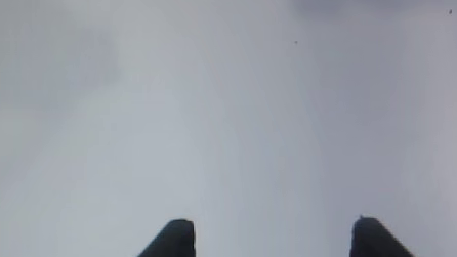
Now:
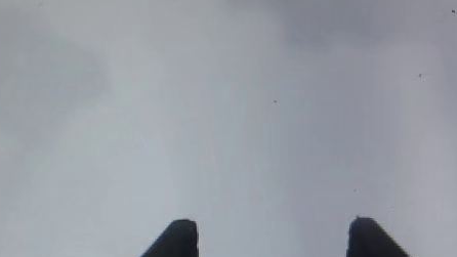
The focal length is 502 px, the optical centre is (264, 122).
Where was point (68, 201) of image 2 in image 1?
[88, 145]
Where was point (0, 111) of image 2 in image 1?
[16, 54]
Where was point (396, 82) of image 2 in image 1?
[424, 19]
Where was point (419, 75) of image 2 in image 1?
[450, 11]
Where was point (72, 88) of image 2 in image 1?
[87, 30]
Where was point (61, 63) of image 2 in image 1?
[76, 4]
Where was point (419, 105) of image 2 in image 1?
[449, 44]
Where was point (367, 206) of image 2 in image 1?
[392, 149]
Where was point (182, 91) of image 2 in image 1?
[201, 32]
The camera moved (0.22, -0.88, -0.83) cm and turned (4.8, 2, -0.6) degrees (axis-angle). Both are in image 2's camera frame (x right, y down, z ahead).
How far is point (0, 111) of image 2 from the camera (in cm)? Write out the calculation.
Match in image 1: (16, 54)
Lens distortion: small
Corrected for the turn = (16, 54) rotated by (-4.8, -2, 0.6) degrees = (-4, 93)
Disparity in y = 93 − 111 = -18 px
Pixels from centre = 93 − 122 = -29 px
Depth = (focal length × move down − pixels from centre × move ahead) ÷ disparity = (502 × (-0.88) − (-29) × (-0.83)) ÷ (-18) = (-441.76 − 24.07) ÷ (-18) = -465.83 ÷ (-18) = 25.9 cm
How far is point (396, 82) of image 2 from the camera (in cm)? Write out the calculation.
Match in image 1: (424, 19)
Lens distortion: small
Corrected for the turn = (424, 19) rotated by (-4.8, -2, 0.6) degrees = (404, 65)
Disparity in y = 65 − 82 = -17 px
Pixels from centre = 65 − 122 = -57 px
Depth = (focal length × move down − pixels from centre × move ahead) ÷ disparity = (502 × (-0.88) − (-57) × (-0.83)) ÷ (-17) = (-441.76 − 47.31) ÷ (-17) = -489.07 ÷ (-17) = 28.8 cm
